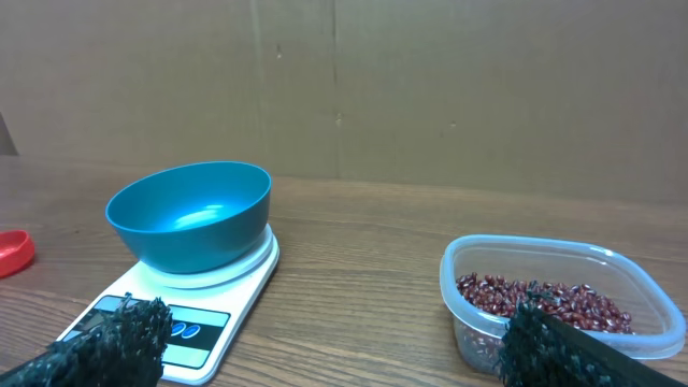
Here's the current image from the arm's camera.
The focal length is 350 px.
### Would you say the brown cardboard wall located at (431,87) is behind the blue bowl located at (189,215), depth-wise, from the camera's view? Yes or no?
yes

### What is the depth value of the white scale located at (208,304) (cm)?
33.1

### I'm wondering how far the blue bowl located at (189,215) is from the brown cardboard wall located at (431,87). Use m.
0.399

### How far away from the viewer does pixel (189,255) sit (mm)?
322

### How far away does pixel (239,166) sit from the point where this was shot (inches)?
17.2

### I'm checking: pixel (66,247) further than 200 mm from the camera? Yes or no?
yes

